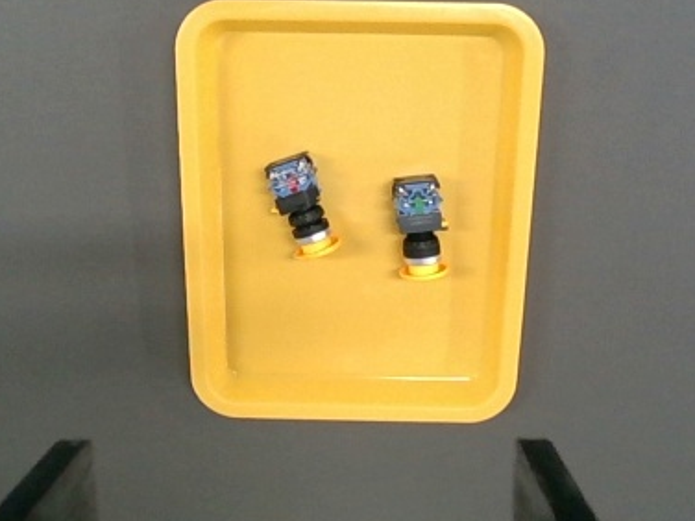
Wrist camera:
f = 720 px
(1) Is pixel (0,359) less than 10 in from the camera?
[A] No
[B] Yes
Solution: [A] No
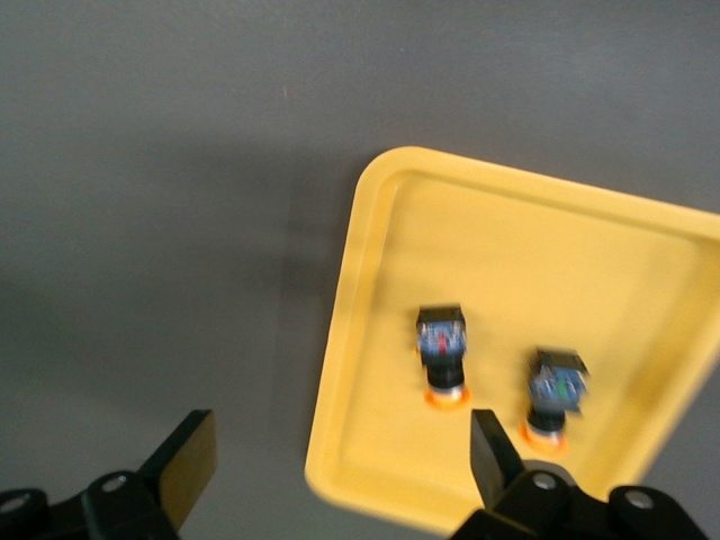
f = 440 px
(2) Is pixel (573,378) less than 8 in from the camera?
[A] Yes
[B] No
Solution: [B] No
